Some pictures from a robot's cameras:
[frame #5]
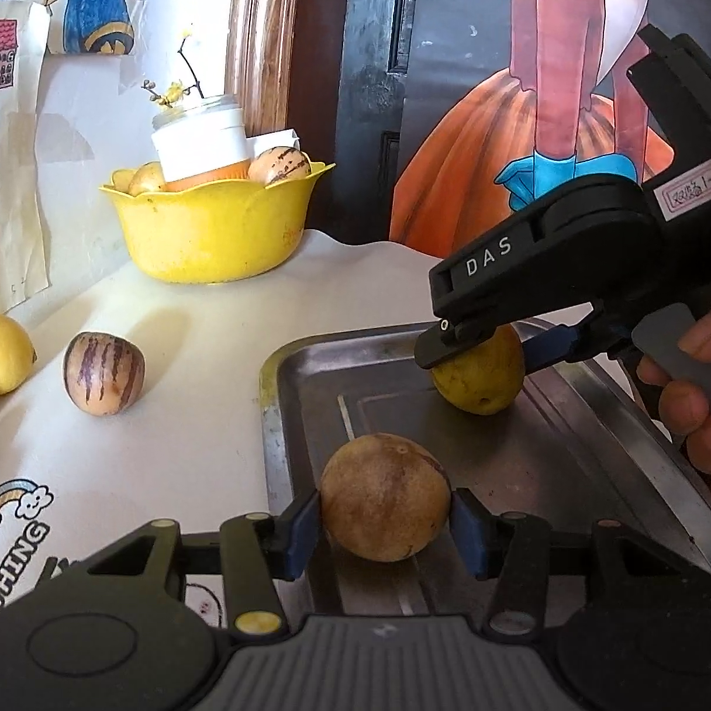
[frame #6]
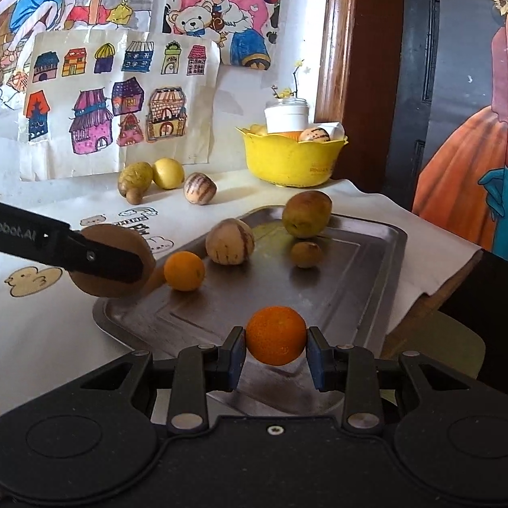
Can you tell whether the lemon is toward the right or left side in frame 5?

right

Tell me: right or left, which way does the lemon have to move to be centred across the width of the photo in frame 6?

right

